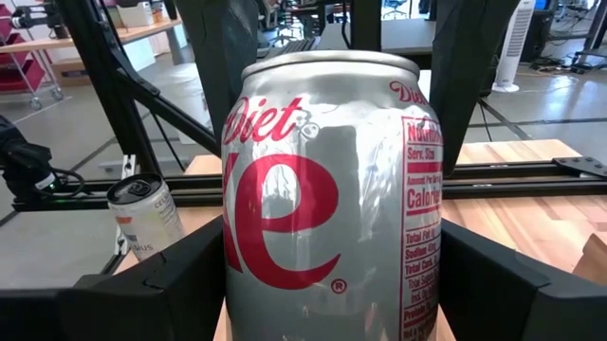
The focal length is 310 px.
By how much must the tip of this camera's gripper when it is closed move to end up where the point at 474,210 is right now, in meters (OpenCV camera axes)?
(0.251, 0.039, 0.351)

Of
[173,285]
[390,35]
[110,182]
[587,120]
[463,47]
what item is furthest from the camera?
[587,120]

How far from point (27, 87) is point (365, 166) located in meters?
5.430

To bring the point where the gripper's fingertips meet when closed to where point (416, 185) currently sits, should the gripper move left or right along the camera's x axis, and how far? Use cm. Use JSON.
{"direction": "right", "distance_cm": 1.7}

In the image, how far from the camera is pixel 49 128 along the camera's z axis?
323.7 cm

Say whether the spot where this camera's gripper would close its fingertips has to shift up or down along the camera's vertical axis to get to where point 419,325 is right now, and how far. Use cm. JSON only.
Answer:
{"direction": "down", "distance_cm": 1.9}

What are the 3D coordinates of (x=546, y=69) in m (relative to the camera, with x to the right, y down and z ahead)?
(2.889, -1.214, 3.571)

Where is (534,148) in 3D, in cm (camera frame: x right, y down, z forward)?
(45.0, -4.7, 58.6)

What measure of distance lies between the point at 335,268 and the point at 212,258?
0.034 metres

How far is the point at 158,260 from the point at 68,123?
13.511ft

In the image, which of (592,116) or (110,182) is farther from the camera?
(592,116)

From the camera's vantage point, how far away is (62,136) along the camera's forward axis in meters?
3.007

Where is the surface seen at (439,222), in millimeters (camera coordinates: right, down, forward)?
(37, 13, 82)

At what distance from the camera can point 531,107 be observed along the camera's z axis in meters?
2.763

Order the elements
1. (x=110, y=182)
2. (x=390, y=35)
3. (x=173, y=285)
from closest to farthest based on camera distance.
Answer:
(x=173, y=285), (x=110, y=182), (x=390, y=35)

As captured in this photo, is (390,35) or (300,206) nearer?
(300,206)

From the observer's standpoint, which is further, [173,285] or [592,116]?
[592,116]

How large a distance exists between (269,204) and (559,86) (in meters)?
4.123

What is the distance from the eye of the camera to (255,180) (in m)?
0.074

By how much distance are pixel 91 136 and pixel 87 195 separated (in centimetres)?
292.3

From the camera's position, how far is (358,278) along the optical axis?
0.069m

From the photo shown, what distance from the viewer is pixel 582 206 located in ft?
1.467

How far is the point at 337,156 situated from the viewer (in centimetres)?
6.8

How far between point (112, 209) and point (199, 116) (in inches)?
98.73

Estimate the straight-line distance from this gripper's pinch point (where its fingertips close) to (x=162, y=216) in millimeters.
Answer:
253

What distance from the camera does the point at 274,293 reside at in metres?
0.072

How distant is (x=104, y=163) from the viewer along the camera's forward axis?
245.8 cm
